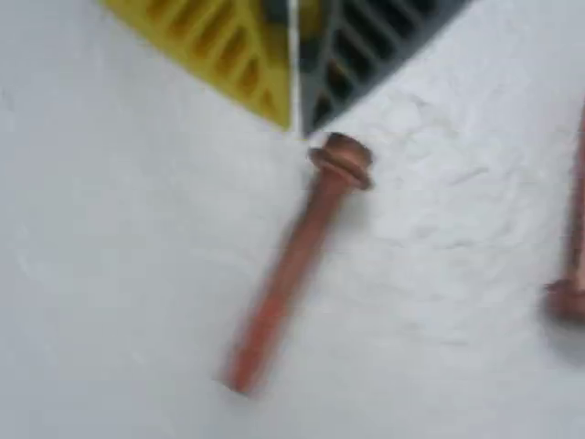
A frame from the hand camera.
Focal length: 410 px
1. What's the camera's distance to the surface at 426,60 in mm? Roughly is fine. Digits only.
223
2. Depth to the surface at 582,258, please. Measure in mm. Roughly is fine. Digits only.
202
3. In this picture, how far from the camera is the surface at 578,53 in mm? Roughly is fine. Digits only.
210
4. What's the camera's distance to the surface at 515,256 in mm? Roughly is fine. Digits only.
224
5. Report the point-to-point distance between the surface at 578,53 and the surface at 426,60. Measure in mm. Roughly is fine. Digits only.
75
6. Depth reading at the surface at 550,273 in mm? Roughly is fine. Digits only.
221
7. From this vantage point, how far off is the surface at 367,105 in mm? Roughly is fine. Digits only.
229
8. how far between the surface at 582,258 and the surface at 515,256
Measure in mm. Roughly is fine. Digits only.
30
